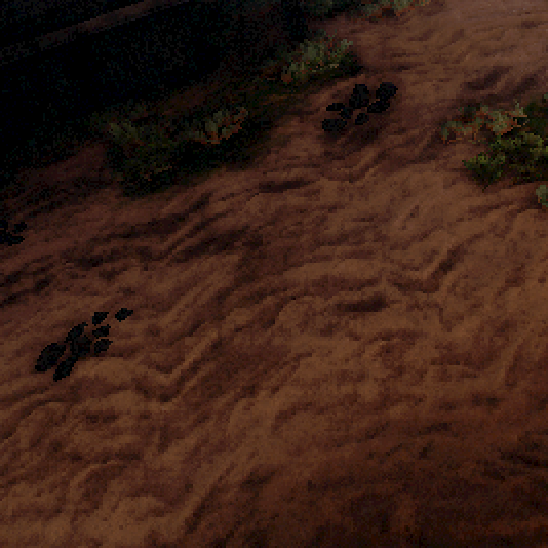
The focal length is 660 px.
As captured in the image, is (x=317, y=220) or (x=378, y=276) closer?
(x=378, y=276)

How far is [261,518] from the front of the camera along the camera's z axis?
267cm

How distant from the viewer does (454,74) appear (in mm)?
5448

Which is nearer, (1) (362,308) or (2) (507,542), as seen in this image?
(2) (507,542)

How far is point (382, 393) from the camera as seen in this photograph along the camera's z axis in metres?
2.92

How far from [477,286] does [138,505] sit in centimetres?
184

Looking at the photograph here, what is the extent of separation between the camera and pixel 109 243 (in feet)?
16.4

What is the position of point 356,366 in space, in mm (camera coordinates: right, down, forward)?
(402, 422, 3100)

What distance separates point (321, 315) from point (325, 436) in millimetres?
790

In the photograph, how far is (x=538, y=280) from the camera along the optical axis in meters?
3.13

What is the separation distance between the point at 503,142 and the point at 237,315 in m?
2.01

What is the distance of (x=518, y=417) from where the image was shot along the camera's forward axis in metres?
2.58

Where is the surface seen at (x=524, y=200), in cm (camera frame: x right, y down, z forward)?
(152, -45, 374)

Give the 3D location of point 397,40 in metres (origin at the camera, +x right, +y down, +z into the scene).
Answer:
(1.27, -2.41, 6.45)

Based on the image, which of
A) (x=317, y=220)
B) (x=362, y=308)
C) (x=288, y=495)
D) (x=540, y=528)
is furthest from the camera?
(x=317, y=220)

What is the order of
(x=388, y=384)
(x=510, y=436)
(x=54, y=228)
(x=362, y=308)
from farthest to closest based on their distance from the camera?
(x=54, y=228)
(x=362, y=308)
(x=388, y=384)
(x=510, y=436)

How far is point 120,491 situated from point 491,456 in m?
1.59

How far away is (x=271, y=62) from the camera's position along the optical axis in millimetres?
6775

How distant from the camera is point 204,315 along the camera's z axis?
392 centimetres

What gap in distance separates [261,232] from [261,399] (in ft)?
4.96

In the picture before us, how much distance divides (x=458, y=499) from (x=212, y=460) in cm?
110

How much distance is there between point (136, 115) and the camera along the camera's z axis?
23.1 ft
